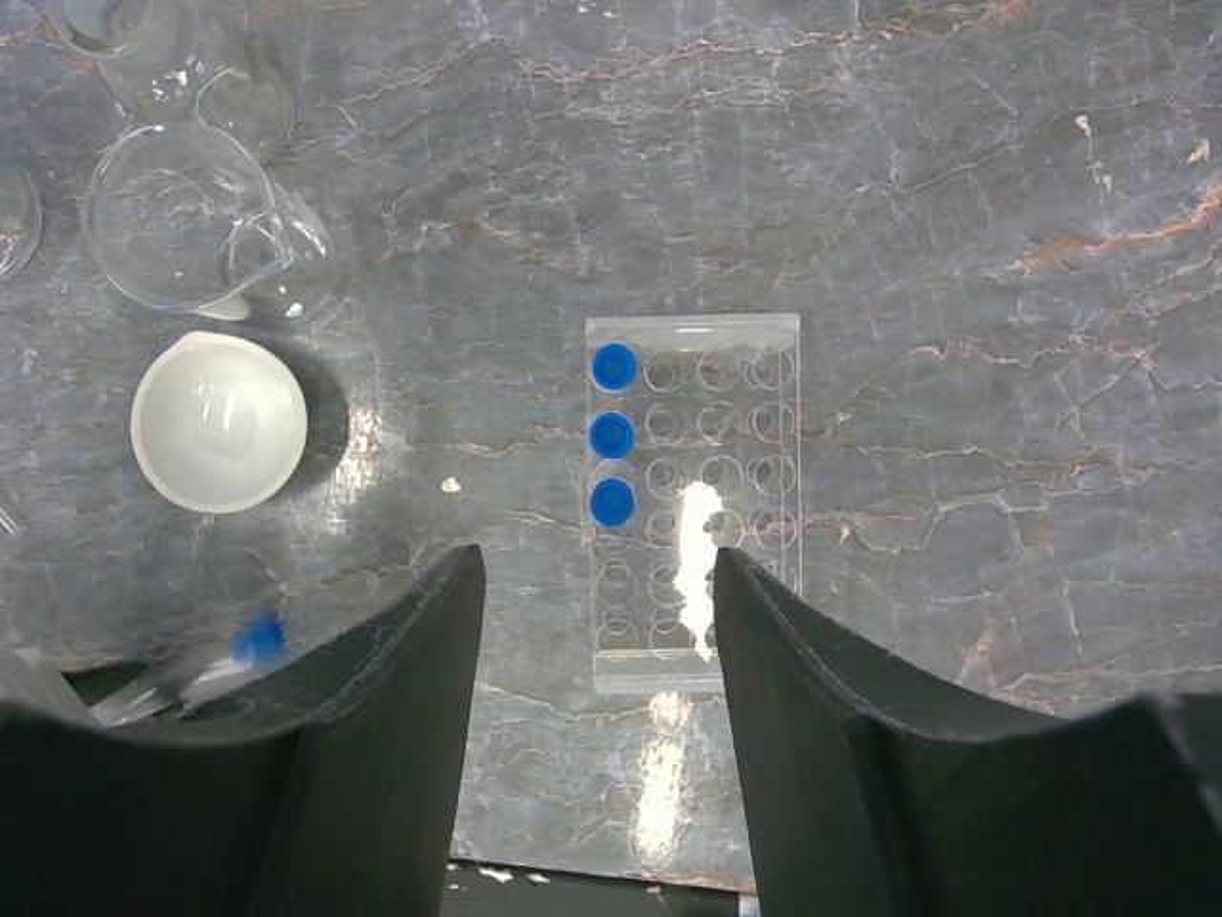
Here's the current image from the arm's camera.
the white dish span across (inches): 2.6
depth of the white dish (inches): 11.0
